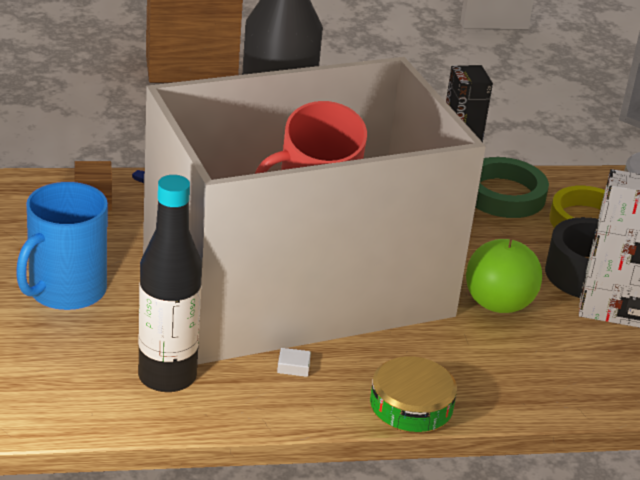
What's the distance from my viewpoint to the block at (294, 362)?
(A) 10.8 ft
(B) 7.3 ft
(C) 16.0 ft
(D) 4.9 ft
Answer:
(D)
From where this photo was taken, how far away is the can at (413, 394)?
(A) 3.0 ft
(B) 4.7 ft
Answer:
(B)
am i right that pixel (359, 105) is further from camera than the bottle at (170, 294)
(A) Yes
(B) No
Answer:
(A)
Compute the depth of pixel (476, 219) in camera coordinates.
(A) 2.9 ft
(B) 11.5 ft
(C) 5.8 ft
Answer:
(C)
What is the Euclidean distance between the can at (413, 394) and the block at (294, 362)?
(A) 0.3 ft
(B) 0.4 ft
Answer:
(B)
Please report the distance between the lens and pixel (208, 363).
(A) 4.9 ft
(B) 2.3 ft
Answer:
(A)
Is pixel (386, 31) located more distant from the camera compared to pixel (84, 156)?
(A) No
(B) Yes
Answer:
(B)
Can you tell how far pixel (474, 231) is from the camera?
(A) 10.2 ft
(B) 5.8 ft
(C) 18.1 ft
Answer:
(B)
